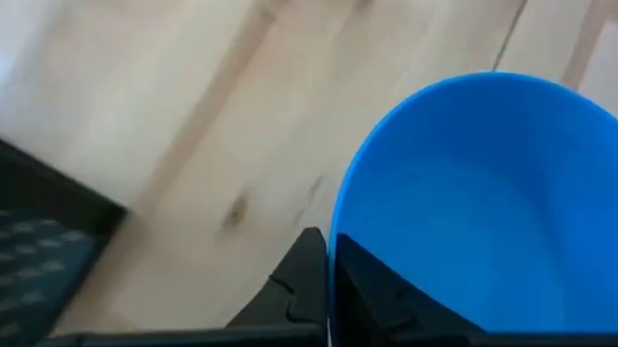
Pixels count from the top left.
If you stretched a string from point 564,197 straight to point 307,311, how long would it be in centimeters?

11.6 cm.

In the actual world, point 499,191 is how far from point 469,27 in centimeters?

12.5 cm.

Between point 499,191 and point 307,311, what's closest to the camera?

Point 307,311.

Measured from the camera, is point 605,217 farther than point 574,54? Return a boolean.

False

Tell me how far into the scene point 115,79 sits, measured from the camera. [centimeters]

21.0 cm.

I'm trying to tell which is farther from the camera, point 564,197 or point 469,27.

Point 469,27.

